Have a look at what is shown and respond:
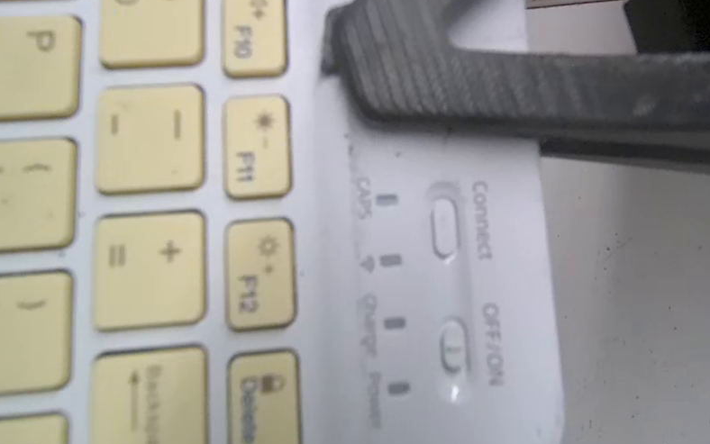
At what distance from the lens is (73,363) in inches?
3.38

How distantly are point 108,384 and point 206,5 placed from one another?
0.165ft

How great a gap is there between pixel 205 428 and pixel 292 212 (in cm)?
2.8

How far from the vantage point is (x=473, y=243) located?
8.5 centimetres

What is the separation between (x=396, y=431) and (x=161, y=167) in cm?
4.6

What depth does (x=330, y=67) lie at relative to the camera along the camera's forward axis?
8.9 centimetres

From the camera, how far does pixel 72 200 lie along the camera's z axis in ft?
0.290

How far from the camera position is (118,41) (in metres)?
0.091

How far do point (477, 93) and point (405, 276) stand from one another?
0.084 feet

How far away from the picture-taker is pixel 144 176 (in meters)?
0.088

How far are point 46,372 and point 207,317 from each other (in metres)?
0.020

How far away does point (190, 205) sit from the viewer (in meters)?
0.088

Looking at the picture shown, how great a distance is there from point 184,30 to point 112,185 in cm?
2.3

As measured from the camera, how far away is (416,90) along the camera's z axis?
3.20 inches

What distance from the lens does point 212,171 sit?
8.8cm

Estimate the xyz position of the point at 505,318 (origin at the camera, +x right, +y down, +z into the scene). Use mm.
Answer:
(21, 12, 83)

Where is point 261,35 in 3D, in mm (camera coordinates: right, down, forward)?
(-13, -26, 90)

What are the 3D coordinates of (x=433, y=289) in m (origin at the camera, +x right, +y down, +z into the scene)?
(0.011, 0.009, 0.085)
